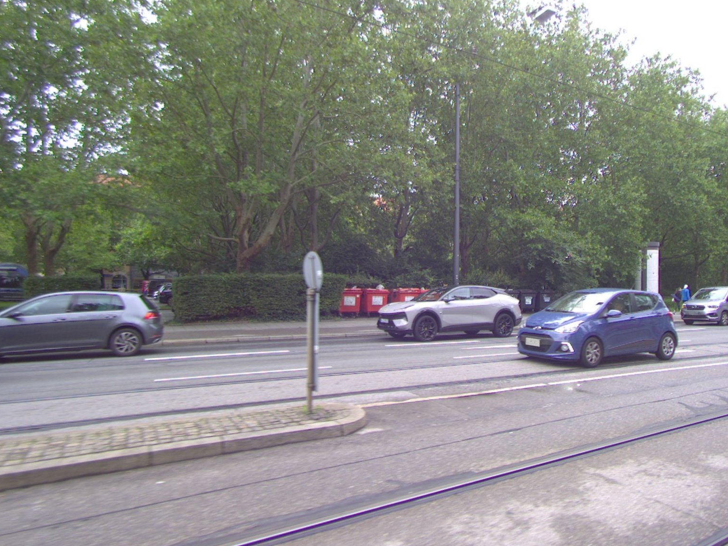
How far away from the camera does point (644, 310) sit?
9.50 meters

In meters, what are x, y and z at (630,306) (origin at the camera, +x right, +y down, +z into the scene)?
(5.75, 0.69, 9.69)

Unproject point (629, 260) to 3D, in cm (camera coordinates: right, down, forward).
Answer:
(1650, -76, 2794)

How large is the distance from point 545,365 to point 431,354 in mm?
2489

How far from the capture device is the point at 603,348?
29.1ft

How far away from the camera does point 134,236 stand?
50.5 metres

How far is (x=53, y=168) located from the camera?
48.6 feet

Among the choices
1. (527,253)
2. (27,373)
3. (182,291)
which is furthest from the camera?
(527,253)

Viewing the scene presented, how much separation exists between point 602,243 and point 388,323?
1832 cm

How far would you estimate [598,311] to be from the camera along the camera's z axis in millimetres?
8951

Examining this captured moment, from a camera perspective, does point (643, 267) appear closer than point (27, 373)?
No

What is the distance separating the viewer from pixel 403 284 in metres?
22.8

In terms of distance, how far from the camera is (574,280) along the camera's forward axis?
2706cm

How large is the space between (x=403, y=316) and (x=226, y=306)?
8.12 meters

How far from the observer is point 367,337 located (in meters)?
13.8

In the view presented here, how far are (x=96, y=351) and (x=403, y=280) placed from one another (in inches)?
605

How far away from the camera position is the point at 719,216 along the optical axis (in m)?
37.9

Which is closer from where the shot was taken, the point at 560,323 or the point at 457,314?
the point at 560,323

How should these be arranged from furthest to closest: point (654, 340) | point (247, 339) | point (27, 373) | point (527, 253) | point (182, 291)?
1. point (527, 253)
2. point (182, 291)
3. point (247, 339)
4. point (654, 340)
5. point (27, 373)

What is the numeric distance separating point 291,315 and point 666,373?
14.6 meters

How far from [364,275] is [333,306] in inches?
215

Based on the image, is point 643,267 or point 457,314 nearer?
point 457,314

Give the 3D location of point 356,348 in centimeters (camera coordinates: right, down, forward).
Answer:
(-15, 173, 1128)
